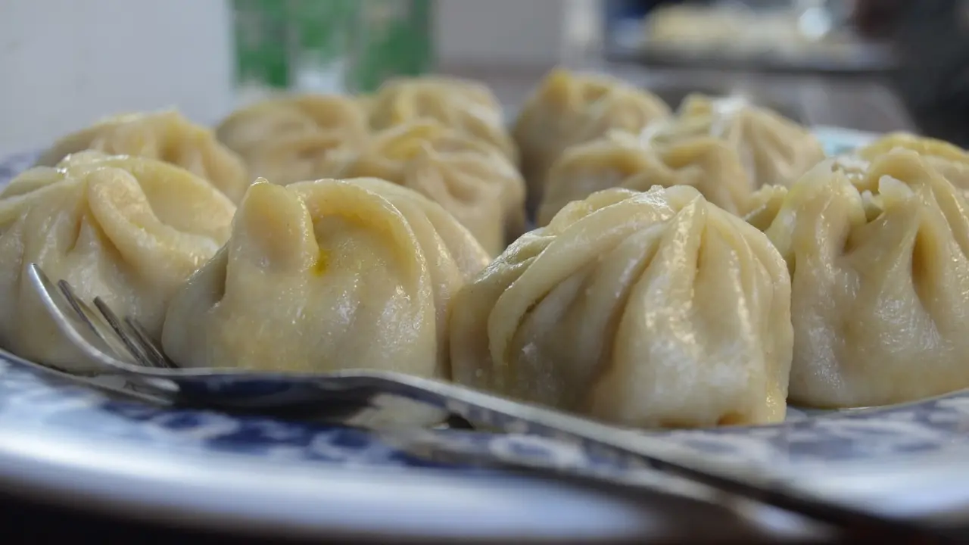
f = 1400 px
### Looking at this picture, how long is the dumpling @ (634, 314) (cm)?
Roughly 6.2 centimeters at its longest.

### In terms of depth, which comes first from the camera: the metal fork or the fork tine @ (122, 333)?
The metal fork, by the look of it.

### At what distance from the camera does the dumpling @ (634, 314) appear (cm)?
25.2 centimeters.

